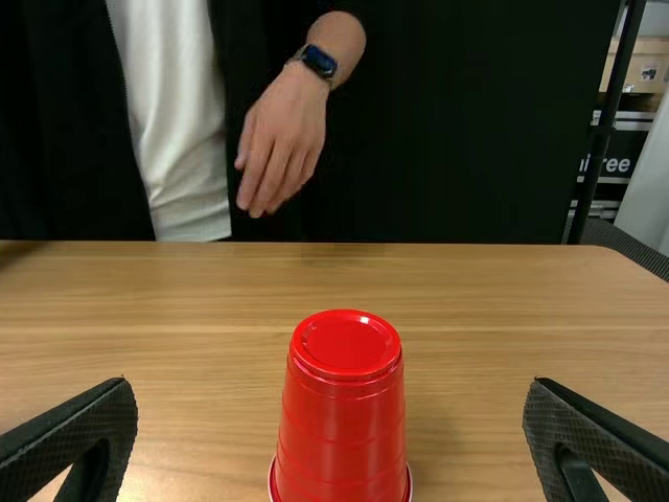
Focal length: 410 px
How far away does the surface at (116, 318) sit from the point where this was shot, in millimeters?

441

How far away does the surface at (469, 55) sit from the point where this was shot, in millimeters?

836

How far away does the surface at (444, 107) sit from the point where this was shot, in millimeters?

866

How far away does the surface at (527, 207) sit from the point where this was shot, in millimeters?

1020

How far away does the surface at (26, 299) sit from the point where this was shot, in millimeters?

473

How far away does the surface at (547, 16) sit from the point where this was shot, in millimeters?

836

